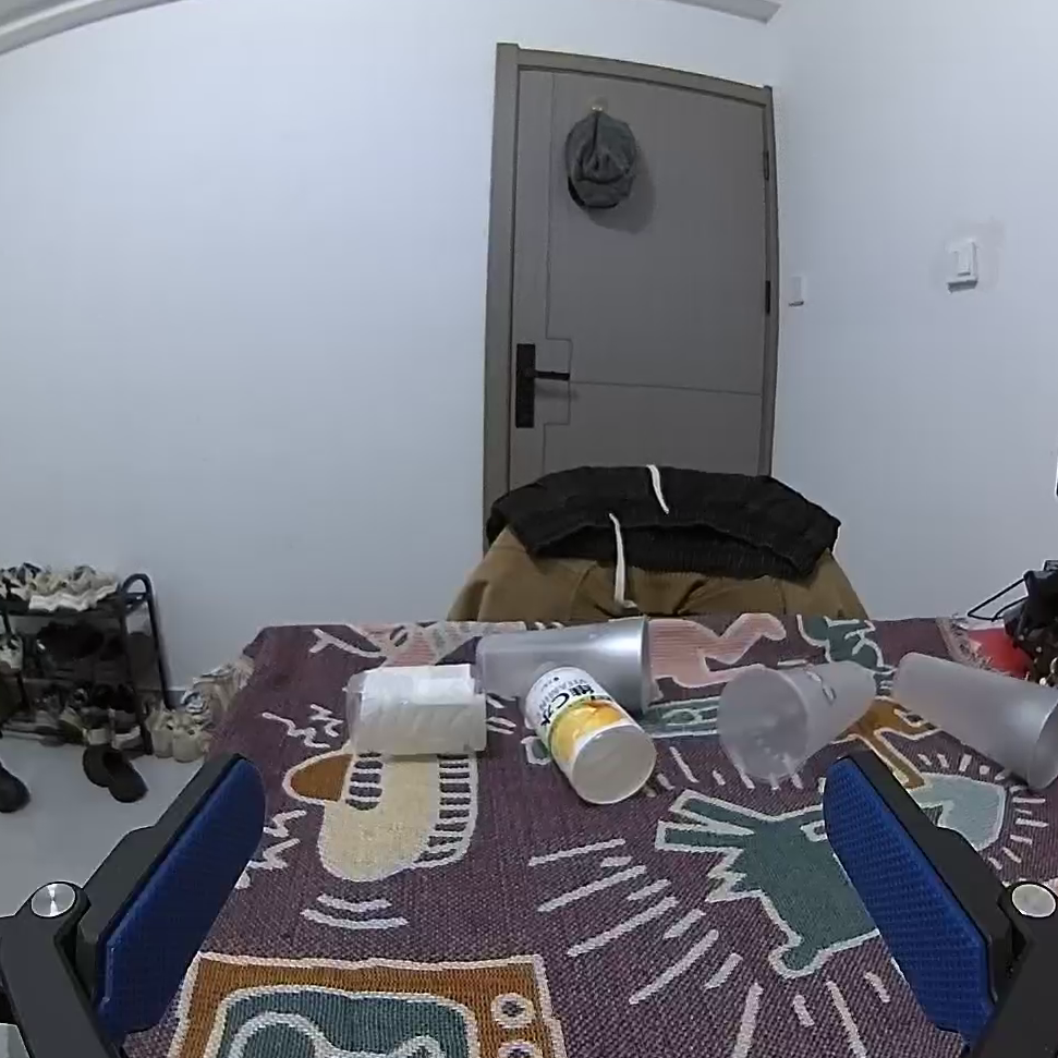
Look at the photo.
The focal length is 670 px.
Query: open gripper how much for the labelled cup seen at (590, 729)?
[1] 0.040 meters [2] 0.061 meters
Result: 2
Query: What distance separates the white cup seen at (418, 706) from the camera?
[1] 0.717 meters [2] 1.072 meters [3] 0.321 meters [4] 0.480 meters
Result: 4
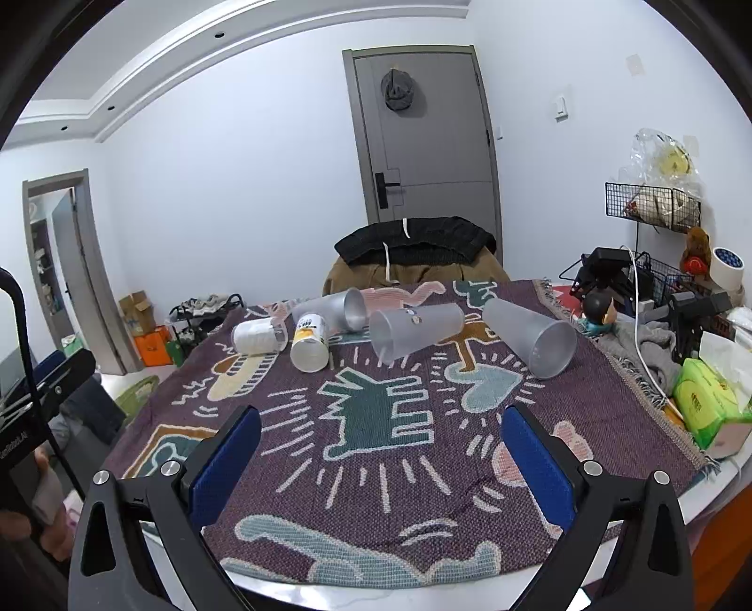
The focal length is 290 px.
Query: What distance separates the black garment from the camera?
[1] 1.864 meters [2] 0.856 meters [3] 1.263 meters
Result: 2
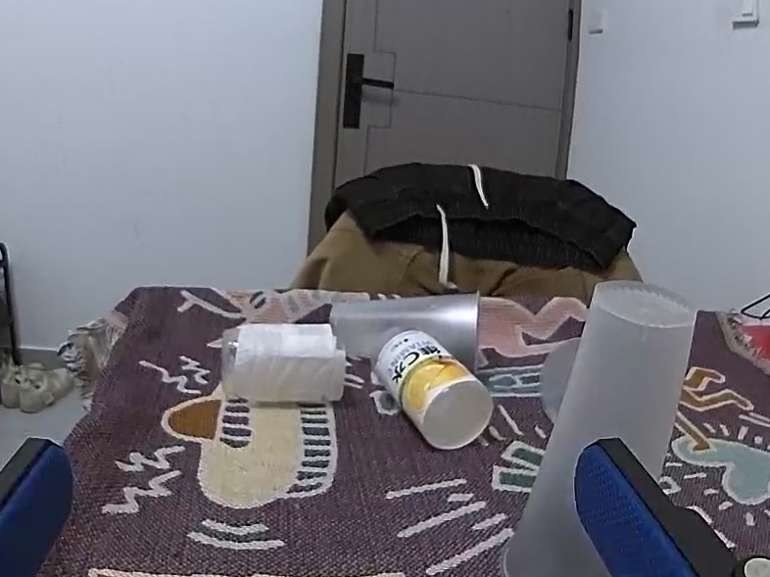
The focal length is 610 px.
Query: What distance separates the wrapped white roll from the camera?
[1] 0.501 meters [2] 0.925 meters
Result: 1
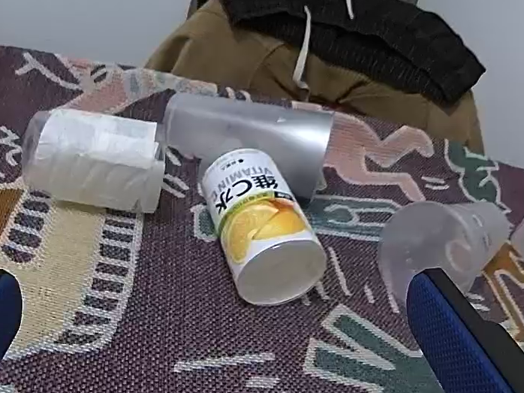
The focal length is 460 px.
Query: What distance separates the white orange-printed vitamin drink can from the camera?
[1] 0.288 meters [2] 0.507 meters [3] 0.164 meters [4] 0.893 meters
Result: 1
